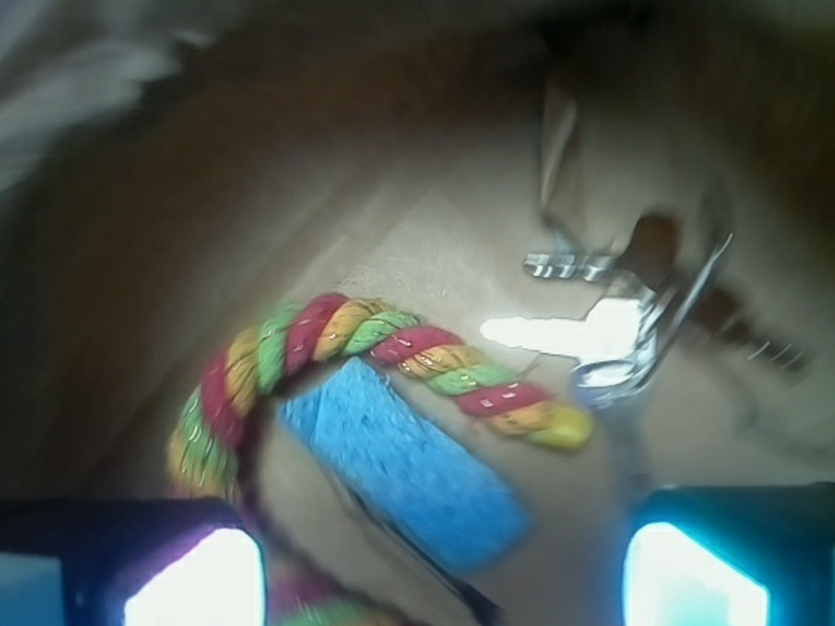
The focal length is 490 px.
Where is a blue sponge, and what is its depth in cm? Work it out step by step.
Location: (447, 501)
Edge pixels: (372, 505), (438, 429)
Size in pixels = sqrt((438 - 372)**2 + (505 - 429)**2) = 101 px
Real size ~ 2.6 cm
Distance from the camera = focal length * real size / size in pixels = 490 * 2.6 / 101 = 12.6 cm
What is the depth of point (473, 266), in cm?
15.3
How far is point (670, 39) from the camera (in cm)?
14.0
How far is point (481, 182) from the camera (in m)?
0.154
